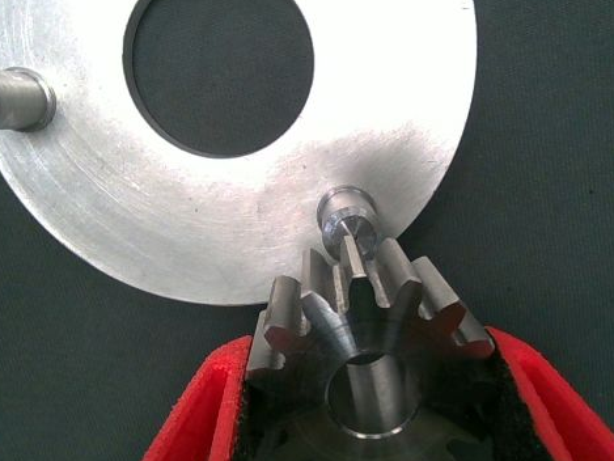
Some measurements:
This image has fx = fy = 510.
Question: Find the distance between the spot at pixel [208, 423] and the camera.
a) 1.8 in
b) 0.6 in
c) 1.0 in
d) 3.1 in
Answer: d) 3.1 in

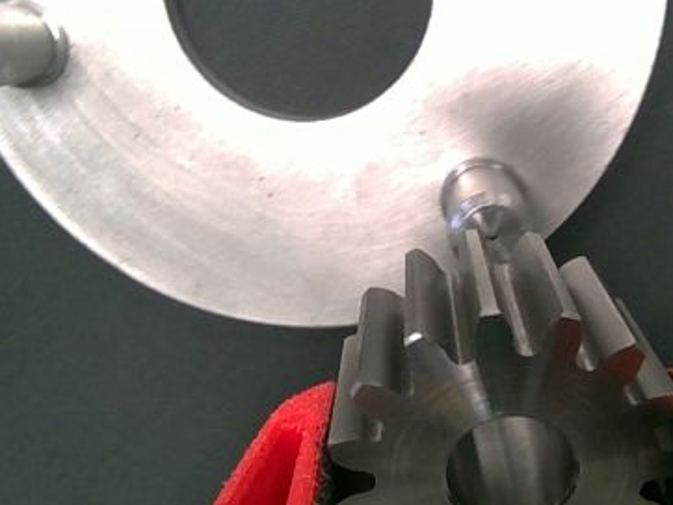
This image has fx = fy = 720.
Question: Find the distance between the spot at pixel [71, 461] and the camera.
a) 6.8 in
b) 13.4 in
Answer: a) 6.8 in

